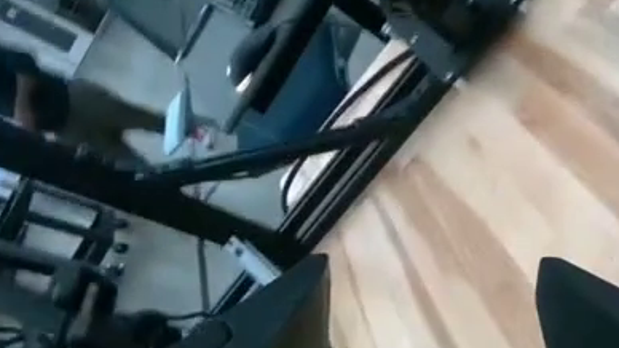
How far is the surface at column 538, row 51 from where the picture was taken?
20 in.
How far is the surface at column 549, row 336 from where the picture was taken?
4 in.
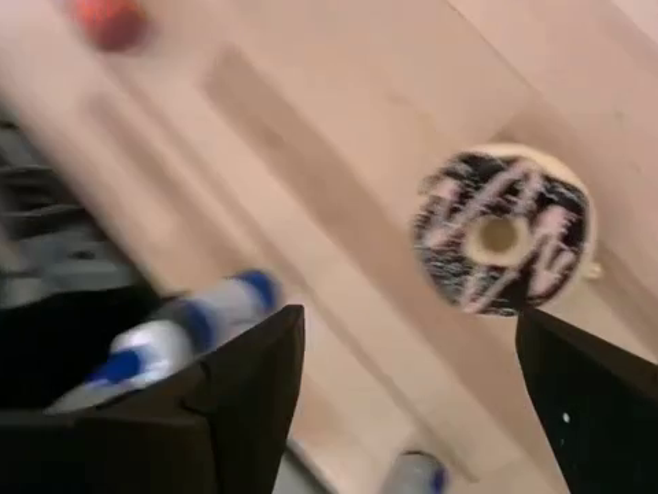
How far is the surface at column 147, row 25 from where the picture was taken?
12 in.
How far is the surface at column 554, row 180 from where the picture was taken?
7 in.
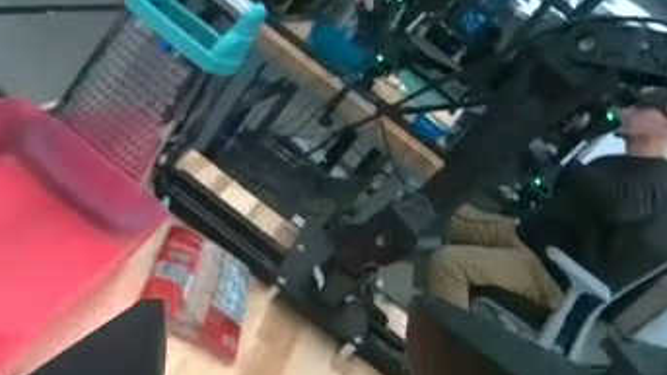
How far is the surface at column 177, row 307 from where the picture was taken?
22 in.
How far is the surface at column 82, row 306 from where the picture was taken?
20 in.
